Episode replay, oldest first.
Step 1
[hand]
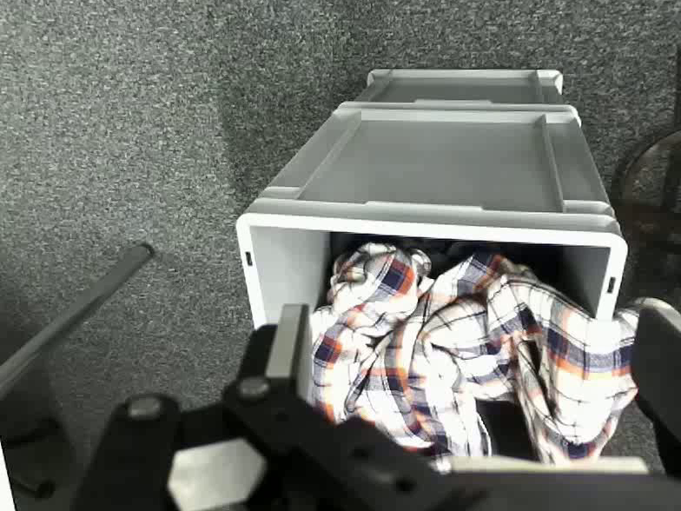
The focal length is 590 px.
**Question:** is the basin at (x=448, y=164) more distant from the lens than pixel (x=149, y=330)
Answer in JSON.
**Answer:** {"result": false}

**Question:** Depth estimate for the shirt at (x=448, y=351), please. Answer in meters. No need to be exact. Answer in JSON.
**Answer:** {"result_m": 0.8}

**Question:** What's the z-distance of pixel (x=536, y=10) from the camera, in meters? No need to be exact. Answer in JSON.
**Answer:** {"result_m": 1.1}

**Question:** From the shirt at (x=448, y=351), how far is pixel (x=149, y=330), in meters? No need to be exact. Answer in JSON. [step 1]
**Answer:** {"result_m": 1.2}

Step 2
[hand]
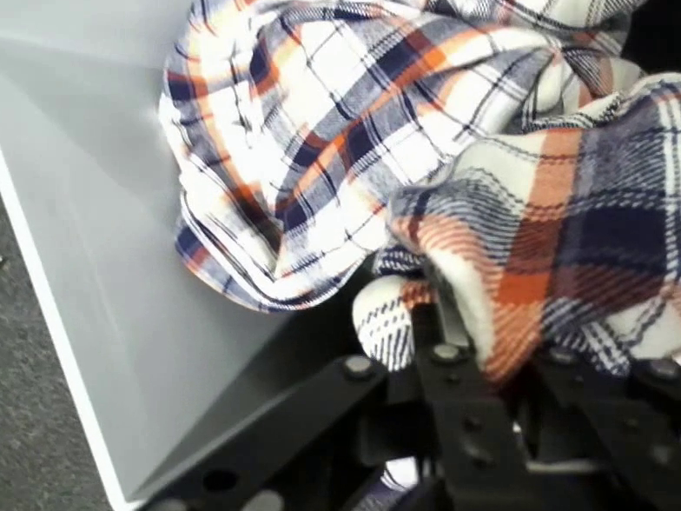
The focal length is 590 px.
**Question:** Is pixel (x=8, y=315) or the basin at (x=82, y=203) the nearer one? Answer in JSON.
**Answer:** {"result": "basin at (x=82, y=203)"}

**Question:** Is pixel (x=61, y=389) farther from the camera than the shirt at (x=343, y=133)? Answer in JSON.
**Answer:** {"result": true}

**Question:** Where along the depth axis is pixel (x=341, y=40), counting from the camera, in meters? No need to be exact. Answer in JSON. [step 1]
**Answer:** {"result_m": 1.3}

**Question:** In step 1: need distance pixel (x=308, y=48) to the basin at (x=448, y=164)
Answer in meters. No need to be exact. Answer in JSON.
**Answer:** {"result_m": 0.6}

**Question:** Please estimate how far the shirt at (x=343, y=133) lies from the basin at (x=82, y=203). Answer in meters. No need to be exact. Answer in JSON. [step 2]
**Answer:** {"result_m": 0.2}

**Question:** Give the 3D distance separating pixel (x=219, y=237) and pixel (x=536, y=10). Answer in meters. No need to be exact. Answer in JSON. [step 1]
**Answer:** {"result_m": 0.9}

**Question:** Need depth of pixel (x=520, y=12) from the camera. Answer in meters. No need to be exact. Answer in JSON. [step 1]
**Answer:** {"result_m": 1.1}

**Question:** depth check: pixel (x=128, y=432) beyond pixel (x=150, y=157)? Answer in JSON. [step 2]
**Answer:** {"result": false}

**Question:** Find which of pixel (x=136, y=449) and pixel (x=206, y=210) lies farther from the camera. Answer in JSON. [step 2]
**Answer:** {"result": "pixel (x=206, y=210)"}

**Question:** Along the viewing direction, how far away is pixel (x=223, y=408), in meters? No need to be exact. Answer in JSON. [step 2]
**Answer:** {"result_m": 0.5}

